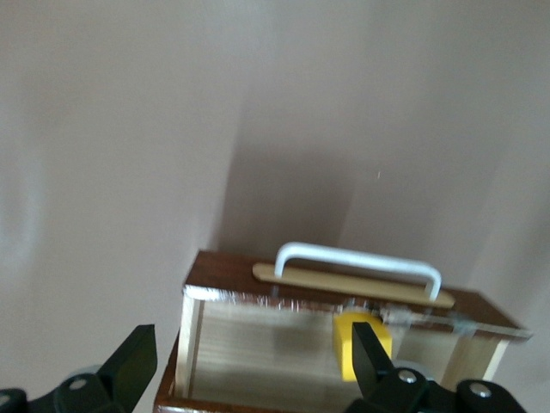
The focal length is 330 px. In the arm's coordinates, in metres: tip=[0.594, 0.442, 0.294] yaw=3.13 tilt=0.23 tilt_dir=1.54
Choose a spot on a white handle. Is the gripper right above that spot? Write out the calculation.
White handle: pixel (293, 249)
Going straight down, the gripper lands at: (267, 178)
Offset right in the image ≈ 0.027 m
Offset up in the image ≈ -0.032 m
Image right, in the arm's axes = (cos(yaw), sin(yaw)) = (cos(3.13), sin(3.13)) = (-1.000, 0.012)
Image up, in the arm's axes = (-sin(yaw), cos(yaw)) = (-0.012, -1.000)
Move = offset right × image right + offset up × image up = 0.027 × (-1.000, 0.012) + (-0.032) × (-0.012, -1.000) = (-0.027, 0.032) m
Goal = tip + move = (0.594, 0.442) + (-0.027, 0.032) = (0.567, 0.474) m
Distance to move = √((-0.027)² + 0.032²) = 0.042 m
Lined up (within 0.02 m)? 0.042 ≥ 0.02, so no
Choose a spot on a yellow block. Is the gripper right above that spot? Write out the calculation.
Yellow block: pixel (342, 322)
Going straight down, the gripper lands at: (267, 178)
Offset right in the image ≈ 0.079 m
Offset up in the image ≈ -0.120 m
Image right, in the arm's axes = (cos(yaw), sin(yaw)) = (cos(3.13), sin(3.13)) = (-1.000, 0.012)
Image up, in the arm's axes = (-sin(yaw), cos(yaw)) = (-0.012, -1.000)
Move = offset right × image right + offset up × image up = 0.079 × (-1.000, 0.012) + (-0.120) × (-0.012, -1.000) = (-0.078, 0.121) m
Goal = tip + move = (0.594, 0.442) + (-0.078, 0.121) = (0.516, 0.563) m
Distance to move = √((-0.078)² + 0.121²) = 0.144 m
Lined up (within 0.02 m)? 0.144 ≥ 0.02, so no
